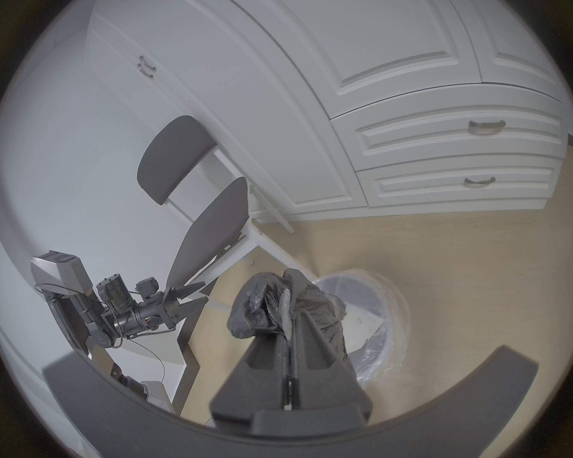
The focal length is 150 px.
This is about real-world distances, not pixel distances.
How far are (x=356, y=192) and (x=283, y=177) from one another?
0.295m

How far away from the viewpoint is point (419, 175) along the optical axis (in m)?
0.362

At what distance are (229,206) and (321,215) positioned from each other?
1.608 feet

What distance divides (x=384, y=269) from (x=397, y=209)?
0.798 ft

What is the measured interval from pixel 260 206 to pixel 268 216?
12.2cm

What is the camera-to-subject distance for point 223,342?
0.708 meters

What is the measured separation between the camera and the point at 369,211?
1.983 feet

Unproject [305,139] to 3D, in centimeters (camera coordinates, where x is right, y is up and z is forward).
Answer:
(6.0, 27.6, 43.5)

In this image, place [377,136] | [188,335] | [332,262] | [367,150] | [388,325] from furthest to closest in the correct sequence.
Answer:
[188,335] > [332,262] > [367,150] > [377,136] > [388,325]

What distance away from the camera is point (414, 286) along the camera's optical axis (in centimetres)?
38.3

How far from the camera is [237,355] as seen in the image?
0.614 metres

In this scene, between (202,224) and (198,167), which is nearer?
(202,224)

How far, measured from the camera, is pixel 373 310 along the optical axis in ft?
0.836

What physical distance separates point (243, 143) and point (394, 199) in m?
0.594

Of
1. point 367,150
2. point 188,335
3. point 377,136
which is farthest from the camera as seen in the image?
point 188,335

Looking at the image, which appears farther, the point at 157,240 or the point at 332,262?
the point at 157,240

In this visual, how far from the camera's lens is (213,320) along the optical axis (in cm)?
86.0

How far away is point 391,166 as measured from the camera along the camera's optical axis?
0.387 m

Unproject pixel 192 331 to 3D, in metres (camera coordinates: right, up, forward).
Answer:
(-0.701, -0.754, 0.908)

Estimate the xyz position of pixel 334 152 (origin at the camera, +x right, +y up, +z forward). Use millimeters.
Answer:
(150, 236, 435)

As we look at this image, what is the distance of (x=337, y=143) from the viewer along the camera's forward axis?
1.327 ft

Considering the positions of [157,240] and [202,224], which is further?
[157,240]

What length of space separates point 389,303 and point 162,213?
46.50 inches
